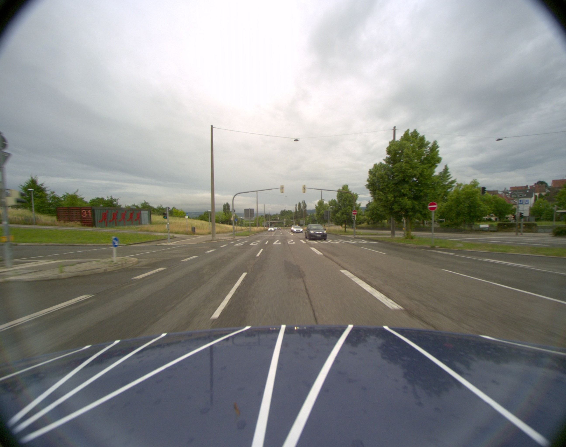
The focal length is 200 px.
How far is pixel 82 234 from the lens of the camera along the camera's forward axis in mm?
19139

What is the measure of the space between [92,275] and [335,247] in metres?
12.2

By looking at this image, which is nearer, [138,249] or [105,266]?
[105,266]

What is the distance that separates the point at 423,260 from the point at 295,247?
24.3 ft

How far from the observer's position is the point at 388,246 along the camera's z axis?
47.7 ft

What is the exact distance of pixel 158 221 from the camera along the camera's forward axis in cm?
4261

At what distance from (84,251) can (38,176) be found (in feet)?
124

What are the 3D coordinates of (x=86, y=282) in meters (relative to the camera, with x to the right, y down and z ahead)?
(-6.13, 1.75, 6.17)

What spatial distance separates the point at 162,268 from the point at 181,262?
1296 millimetres

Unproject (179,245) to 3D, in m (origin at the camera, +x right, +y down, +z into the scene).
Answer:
(-8.91, 1.65, 16.94)

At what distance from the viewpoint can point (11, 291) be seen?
530 cm

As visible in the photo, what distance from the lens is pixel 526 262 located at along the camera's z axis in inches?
327

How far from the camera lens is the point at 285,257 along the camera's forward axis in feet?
33.7

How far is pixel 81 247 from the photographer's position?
1391 cm

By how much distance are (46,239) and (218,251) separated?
563 inches

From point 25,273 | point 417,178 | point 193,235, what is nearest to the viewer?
point 25,273

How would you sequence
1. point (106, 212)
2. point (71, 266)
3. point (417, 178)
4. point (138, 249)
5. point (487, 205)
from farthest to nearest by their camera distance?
point (487, 205) → point (106, 212) → point (417, 178) → point (138, 249) → point (71, 266)

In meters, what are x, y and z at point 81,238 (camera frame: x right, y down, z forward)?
(-17.17, 1.08, 16.85)

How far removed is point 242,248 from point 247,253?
270 cm

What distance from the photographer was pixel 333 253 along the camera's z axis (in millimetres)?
10969

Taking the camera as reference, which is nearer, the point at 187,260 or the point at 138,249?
the point at 187,260

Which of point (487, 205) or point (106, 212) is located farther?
point (487, 205)

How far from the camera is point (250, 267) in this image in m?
7.87
